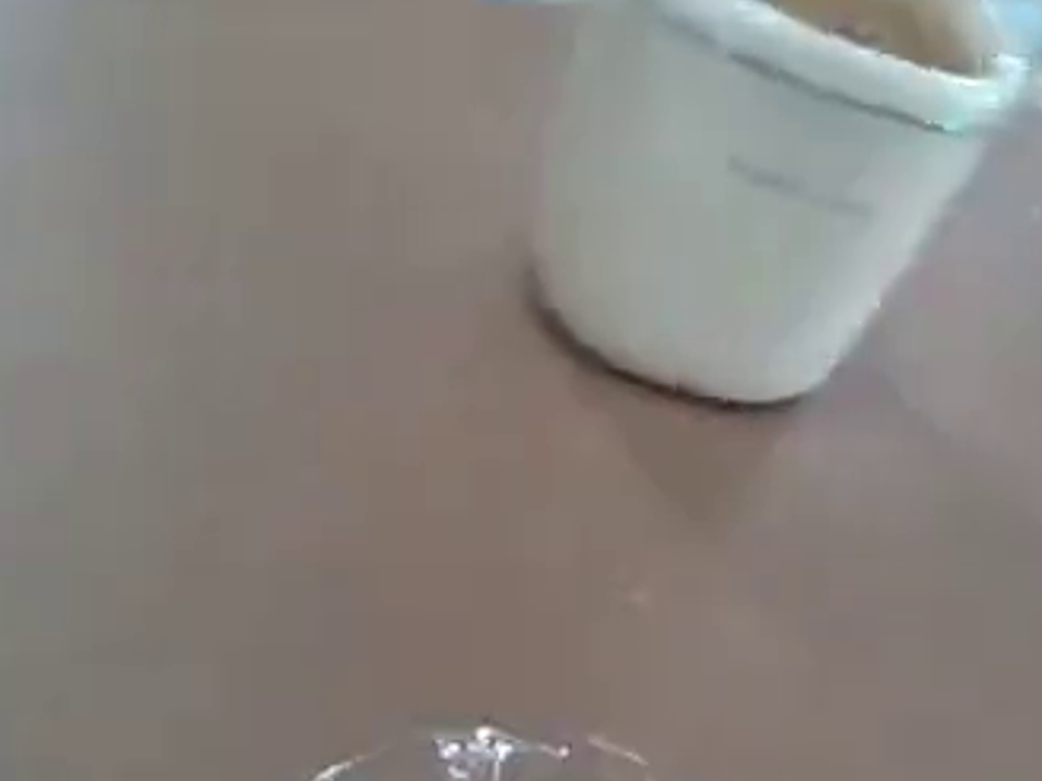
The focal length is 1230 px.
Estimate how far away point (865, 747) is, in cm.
35.2
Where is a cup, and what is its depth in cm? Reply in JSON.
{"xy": [789, 87], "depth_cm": 34.8}
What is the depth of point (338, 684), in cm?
30.9
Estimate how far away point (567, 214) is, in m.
0.413
